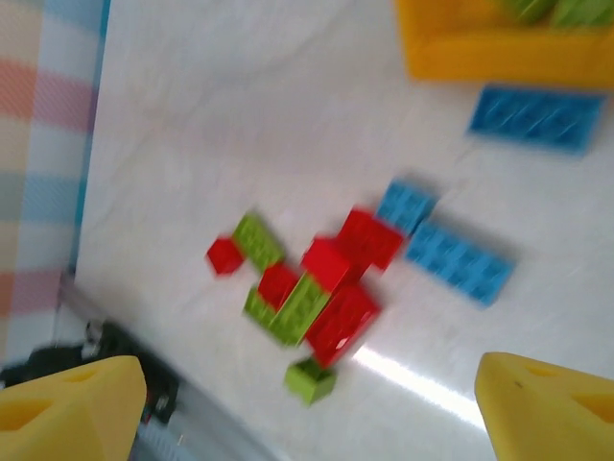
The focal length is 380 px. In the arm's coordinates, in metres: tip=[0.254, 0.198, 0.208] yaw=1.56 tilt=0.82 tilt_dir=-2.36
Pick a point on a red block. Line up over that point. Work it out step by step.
Red block: at (350, 311)
Spot straight below the gripper: (481, 304)
Offset right in the image ≈ -0.094 m
Offset up in the image ≈ -0.011 m
Image right, in the arm's axes = (cos(yaw), sin(yaw)) = (cos(1.56), sin(1.56)) = (0.011, 1.000)
Image up, in the arm's axes = (-sin(yaw), cos(yaw)) = (-1.000, 0.011)
Move = offset right × image right + offset up × image up = -0.094 × (0.011, 1.000) + (-0.011) × (-1.000, 0.011) = (0.010, -0.094) m
New position = tip + move = (0.254, 0.198) + (0.010, -0.094) = (0.264, 0.104) m
Length of the move = √(0.010² + (-0.094)²) = 0.095 m
Already lined up (within 0.02 m)? 0.095 ≥ 0.02, so no
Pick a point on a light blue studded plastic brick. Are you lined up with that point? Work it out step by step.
Light blue studded plastic brick: at (406, 206)
Spot straight below the gripper: (481, 304)
Offset right in the image ≈ -0.047 m
Offset up in the image ≈ 0.066 m
Image right, in the arm's axes = (cos(yaw), sin(yaw)) = (cos(1.56), sin(1.56)) = (0.011, 1.000)
Image up, in the arm's axes = (-sin(yaw), cos(yaw)) = (-1.000, 0.011)
Move = offset right × image right + offset up × image up = -0.047 × (0.011, 1.000) + 0.066 × (-1.000, 0.011) = (-0.067, -0.046) m
New position = tip + move = (0.254, 0.198) + (-0.067, -0.046) = (0.187, 0.152) m
Length of the move = √((-0.067)² + (-0.046)²) = 0.081 m
Lined up (within 0.02 m)? 0.081 ≥ 0.02, so no
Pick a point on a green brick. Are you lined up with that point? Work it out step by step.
Green brick: at (312, 383)
Spot straight below the gripper: (481, 304)
Offset right in the image ≈ -0.127 m
Offset up in the image ≈ -0.069 m
Image right, in the arm's axes = (cos(yaw), sin(yaw)) = (cos(1.56), sin(1.56)) = (0.011, 1.000)
Image up, in the arm's axes = (-sin(yaw), cos(yaw)) = (-1.000, 0.011)
Move = offset right × image right + offset up × image up = -0.127 × (0.011, 1.000) + (-0.069) × (-1.000, 0.011) = (0.068, -0.128) m
New position = tip + move = (0.254, 0.198) + (0.068, -0.128) = (0.322, 0.070) m
Length of the move = √(0.068² + (-0.128)²) = 0.145 m
Lined up (within 0.02 m)? 0.145 ≥ 0.02, so no
